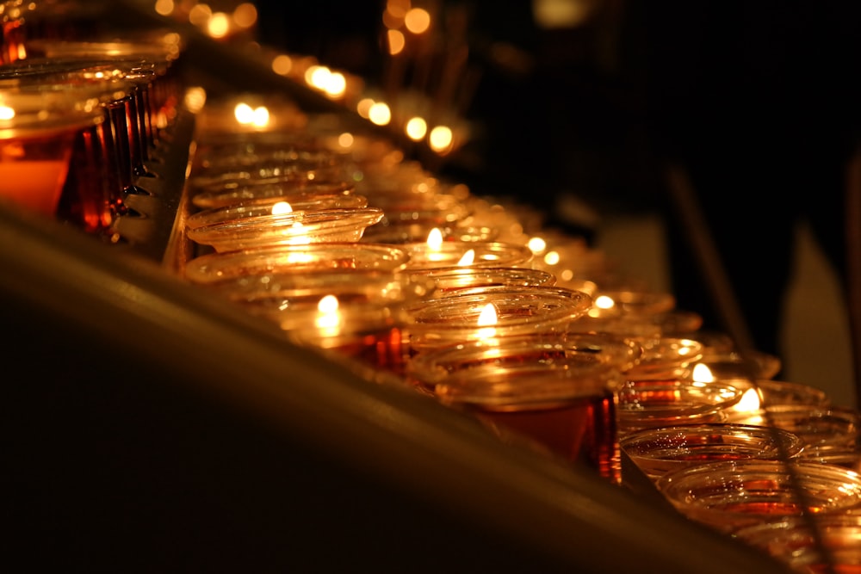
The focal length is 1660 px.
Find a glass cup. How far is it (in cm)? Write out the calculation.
Position in the image: (293, 262)
Edges: (184, 269), (406, 254)
Span in the image = √((406 - 184)² + (269 - 254)²) = 223 px
Physical span ≈ 6.5 cm
Depth = focal length × physical span / span in the image = 1660 × 6.5 / 223 = 48.4 cm
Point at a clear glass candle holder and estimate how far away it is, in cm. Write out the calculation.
Position in the image: (520, 355)
Edges: (410, 366), (639, 347)
Span in the image = √((639 - 410)² + (366 - 347)²) = 230 px
Physical span ≈ 6.5 cm
Depth = focal length × physical span / span in the image = 1660 × 6.5 / 230 = 46.9 cm
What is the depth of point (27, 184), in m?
0.454
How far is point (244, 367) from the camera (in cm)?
35.6
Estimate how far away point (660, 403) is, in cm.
54.8
